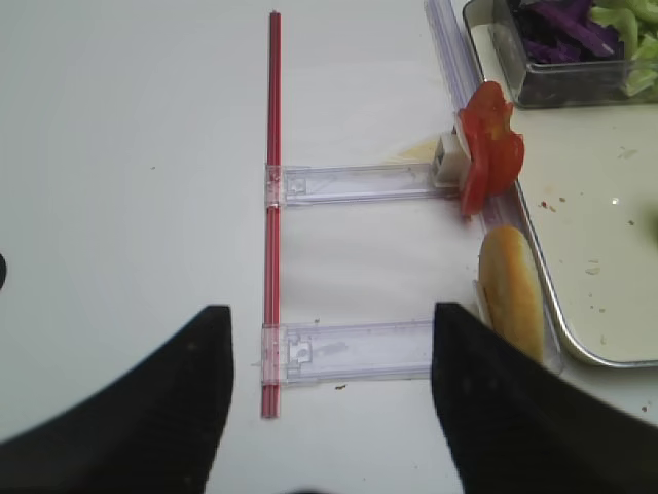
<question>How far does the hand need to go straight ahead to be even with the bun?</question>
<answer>13.1 cm.</answer>
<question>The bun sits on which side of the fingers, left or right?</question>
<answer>Right.</answer>
